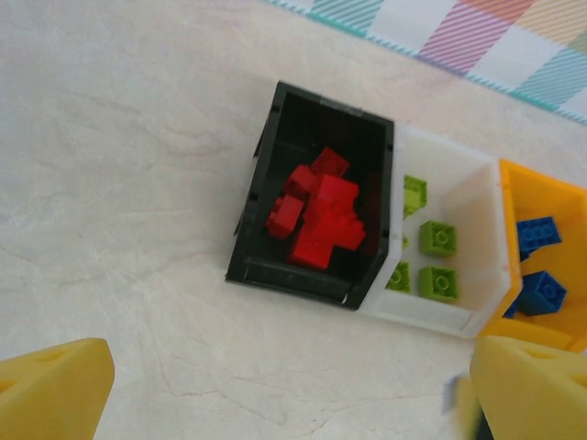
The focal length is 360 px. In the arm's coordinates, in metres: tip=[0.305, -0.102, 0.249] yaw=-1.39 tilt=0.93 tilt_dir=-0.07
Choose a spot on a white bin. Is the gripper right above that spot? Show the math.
White bin: pixel (477, 196)
Going straight down, the gripper lands at: (202, 379)
Gap right in the picture ≈ 0.258 m
Gap up in the picture ≈ 0.173 m
Picture right, in the arm's axes = (cos(yaw), sin(yaw)) = (cos(-1.39), sin(-1.39)) = (0.180, -0.984)
Picture up, in the arm's axes = (-sin(yaw), cos(yaw)) = (0.984, 0.180)
Move = gap right × picture right + gap up × picture up = 0.258 × (0.180, -0.984) + 0.173 × (0.984, 0.180) = (0.217, -0.223) m
Target = tip + move = (0.305, -0.102) + (0.217, -0.223) = (0.522, -0.325) m
Distance to move = √(0.217² + (-0.223)²) = 0.311 m
Lined up (within 0.02 m)? 0.311 ≥ 0.02, so no
